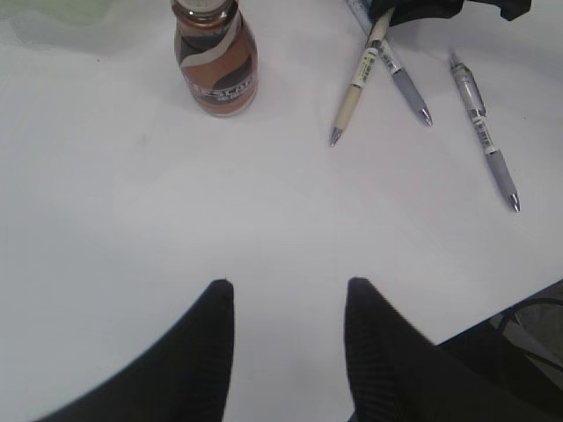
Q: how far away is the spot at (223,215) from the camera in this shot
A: 368 mm.
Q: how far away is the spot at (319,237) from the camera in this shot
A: 370 mm.
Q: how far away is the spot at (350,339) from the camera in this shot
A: 111 mm.
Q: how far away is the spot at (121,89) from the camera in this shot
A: 376 mm.
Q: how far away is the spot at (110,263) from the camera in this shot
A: 359 mm.
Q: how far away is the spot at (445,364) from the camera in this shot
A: 77 mm.
